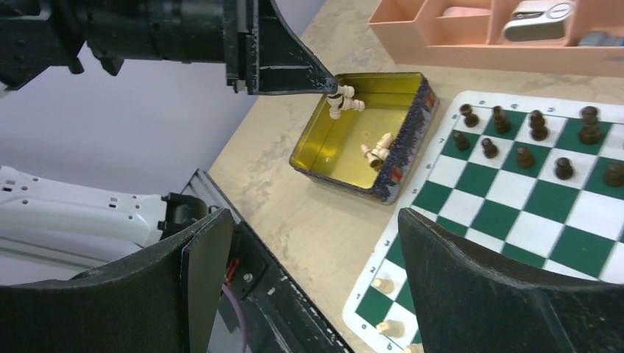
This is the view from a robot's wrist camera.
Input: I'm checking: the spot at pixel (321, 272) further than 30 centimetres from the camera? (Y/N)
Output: Y
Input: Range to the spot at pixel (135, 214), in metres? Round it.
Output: 0.42 metres
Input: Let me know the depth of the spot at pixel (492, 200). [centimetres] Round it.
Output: 34 centimetres
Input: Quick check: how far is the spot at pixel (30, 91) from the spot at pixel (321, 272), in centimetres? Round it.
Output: 58 centimetres
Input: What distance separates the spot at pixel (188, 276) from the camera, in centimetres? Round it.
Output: 10 centimetres
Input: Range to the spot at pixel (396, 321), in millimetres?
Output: 351 millimetres
